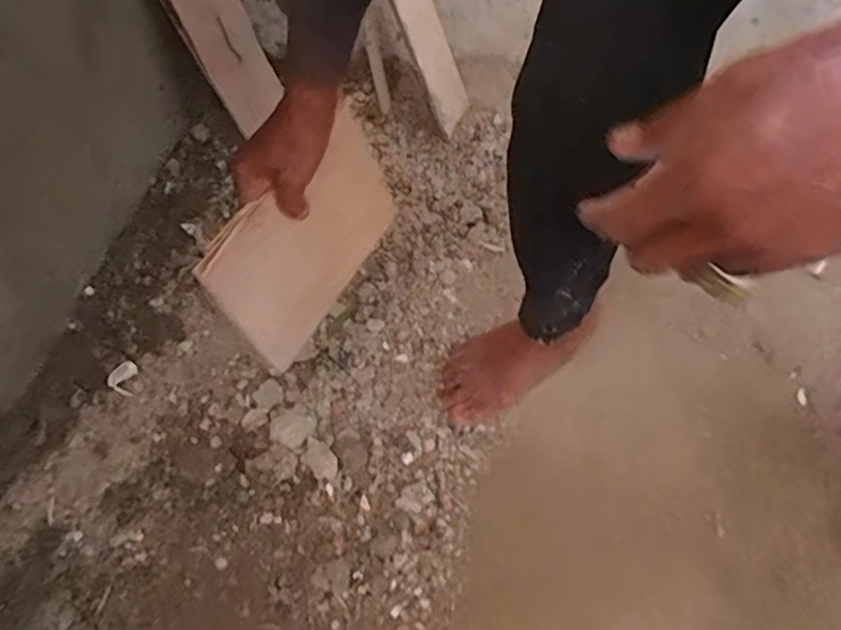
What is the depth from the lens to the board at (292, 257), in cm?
59.5
